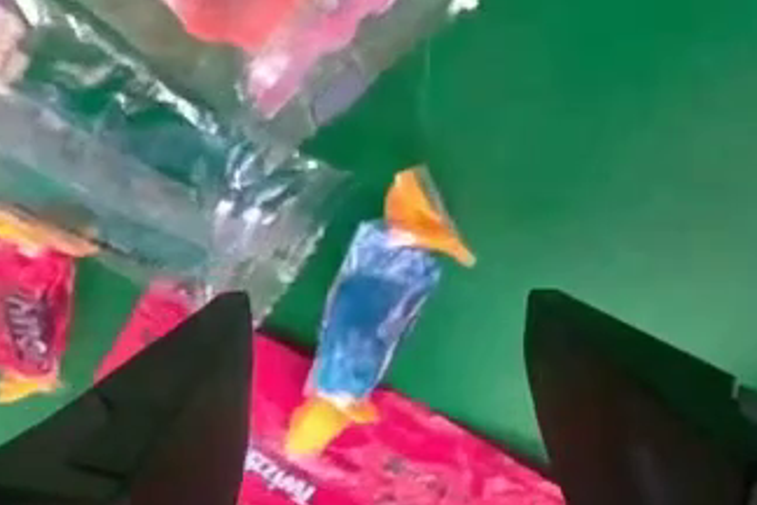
Euclidean distance to the blue candy from fingertips: 0.021 metres
